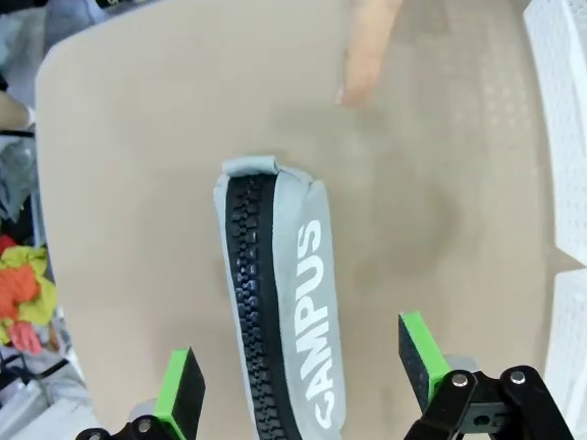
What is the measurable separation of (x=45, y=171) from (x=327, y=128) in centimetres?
25.8

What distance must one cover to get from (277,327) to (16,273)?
1.392m

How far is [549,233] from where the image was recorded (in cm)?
24.2

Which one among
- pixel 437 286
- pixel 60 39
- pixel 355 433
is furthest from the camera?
pixel 60 39

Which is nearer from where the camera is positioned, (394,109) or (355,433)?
(394,109)

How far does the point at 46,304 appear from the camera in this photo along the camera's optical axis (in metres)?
1.144

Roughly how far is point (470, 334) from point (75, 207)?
0.348 m

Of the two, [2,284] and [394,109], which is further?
[2,284]

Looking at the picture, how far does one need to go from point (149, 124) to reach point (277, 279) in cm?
17.6

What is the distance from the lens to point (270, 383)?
18.0 centimetres

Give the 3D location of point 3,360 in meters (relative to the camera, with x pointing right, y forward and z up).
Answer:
(-1.408, 1.307, -0.671)

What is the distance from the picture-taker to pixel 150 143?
0.274 m

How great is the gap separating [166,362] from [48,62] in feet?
1.000

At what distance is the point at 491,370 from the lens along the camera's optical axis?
25.9cm

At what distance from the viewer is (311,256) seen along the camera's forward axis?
233 mm

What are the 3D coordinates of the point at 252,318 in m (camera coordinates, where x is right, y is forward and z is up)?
(-0.020, 0.179, -0.049)

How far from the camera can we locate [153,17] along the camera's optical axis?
0.263 meters

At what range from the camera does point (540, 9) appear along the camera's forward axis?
19.2 cm

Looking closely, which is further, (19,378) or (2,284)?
(19,378)

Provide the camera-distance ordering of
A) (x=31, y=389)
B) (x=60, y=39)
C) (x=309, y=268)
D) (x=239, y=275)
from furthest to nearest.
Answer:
(x=31, y=389)
(x=60, y=39)
(x=309, y=268)
(x=239, y=275)

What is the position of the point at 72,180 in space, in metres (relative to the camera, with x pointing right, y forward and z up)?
(-0.195, 0.287, 0.036)

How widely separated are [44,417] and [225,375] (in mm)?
1578

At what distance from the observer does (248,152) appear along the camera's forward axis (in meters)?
0.265
